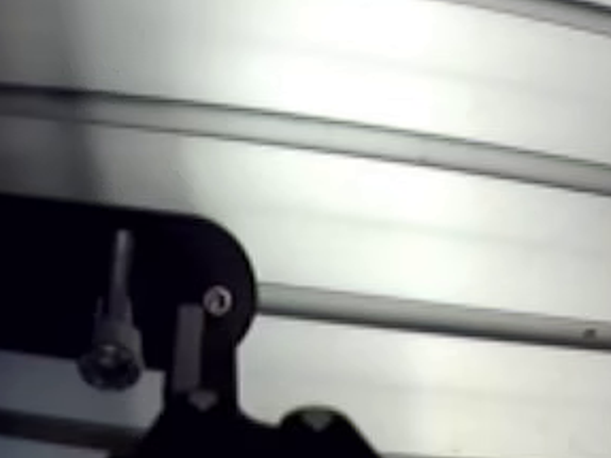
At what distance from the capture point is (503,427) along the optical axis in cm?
25.5

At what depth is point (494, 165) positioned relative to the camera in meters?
0.250

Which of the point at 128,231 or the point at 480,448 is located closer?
the point at 128,231

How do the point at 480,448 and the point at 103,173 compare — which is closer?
the point at 103,173

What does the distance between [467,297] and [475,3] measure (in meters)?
0.090

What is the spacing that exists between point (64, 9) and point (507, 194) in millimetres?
143

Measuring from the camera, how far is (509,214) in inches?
9.68

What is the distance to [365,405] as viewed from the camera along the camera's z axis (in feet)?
0.819

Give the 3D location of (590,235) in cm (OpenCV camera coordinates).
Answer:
(9.1, 0.2, 25.0)

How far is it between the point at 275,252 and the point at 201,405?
0.379 ft

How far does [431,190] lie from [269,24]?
68mm

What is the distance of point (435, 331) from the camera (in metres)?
0.253

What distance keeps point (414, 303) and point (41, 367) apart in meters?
0.117

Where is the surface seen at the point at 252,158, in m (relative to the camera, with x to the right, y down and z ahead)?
(-0.015, -0.020, 0.236)

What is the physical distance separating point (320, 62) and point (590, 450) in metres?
0.156

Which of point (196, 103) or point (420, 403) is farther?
point (420, 403)

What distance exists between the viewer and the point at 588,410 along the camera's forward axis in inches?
10.16

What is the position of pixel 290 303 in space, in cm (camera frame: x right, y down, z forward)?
(-0.5, 2.3, 24.8)

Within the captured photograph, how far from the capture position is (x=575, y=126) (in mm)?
244

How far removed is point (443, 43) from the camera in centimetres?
23.6

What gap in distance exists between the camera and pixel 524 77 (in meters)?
0.240
